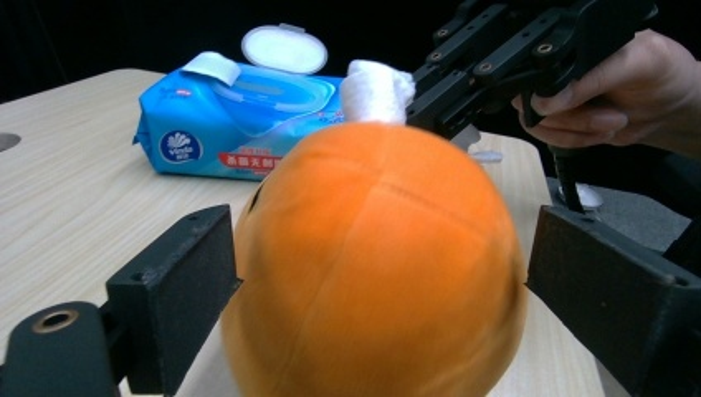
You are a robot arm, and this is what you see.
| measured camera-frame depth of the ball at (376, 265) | 7 centimeters |
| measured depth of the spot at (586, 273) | 7 centimeters |
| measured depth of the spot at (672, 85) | 18 centimeters |
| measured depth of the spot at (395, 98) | 13 centimeters |
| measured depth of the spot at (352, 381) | 7 centimeters |
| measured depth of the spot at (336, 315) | 7 centimeters |
